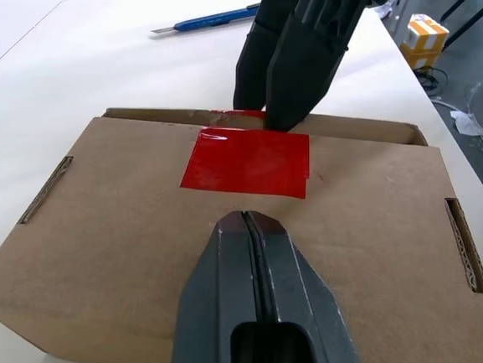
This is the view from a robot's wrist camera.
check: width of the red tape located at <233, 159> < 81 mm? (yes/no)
Yes

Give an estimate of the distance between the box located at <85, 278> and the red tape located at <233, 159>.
66 mm

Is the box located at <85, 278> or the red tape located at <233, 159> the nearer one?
The box

